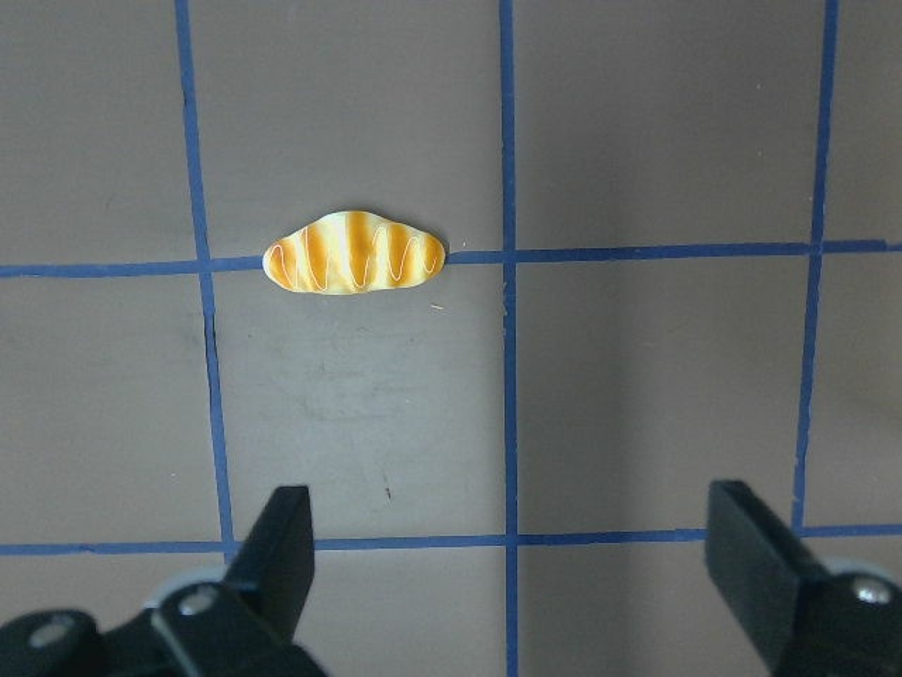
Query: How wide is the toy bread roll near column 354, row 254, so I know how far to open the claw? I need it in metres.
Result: 0.062
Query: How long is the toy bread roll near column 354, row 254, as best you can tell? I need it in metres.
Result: 0.134
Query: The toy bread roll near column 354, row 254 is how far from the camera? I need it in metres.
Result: 0.487
